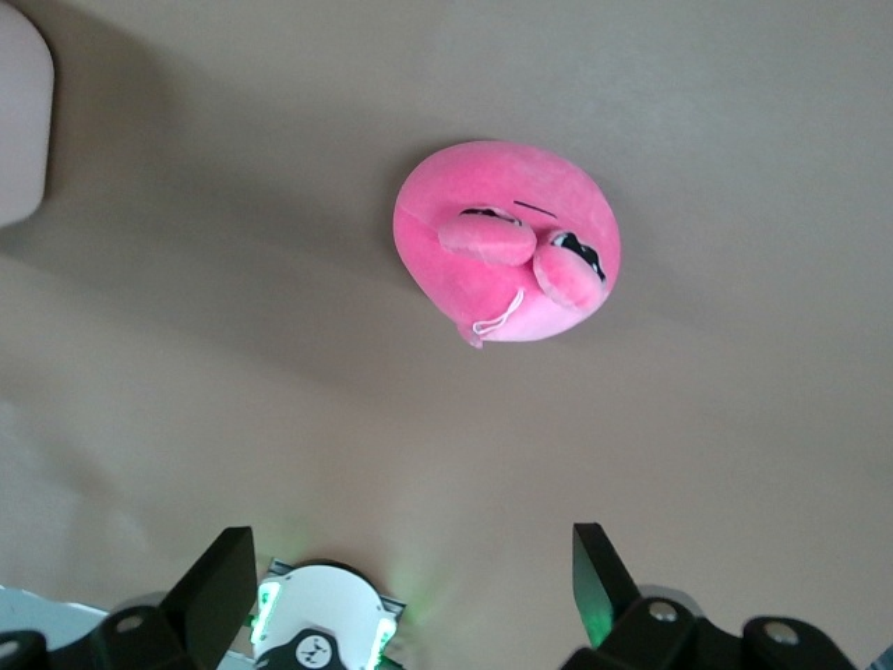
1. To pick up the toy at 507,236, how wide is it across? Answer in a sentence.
The width of the toy at 507,236 is 16.1 cm.
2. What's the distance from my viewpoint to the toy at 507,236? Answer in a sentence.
In camera coordinates, the toy at 507,236 has a depth of 32.4 cm.
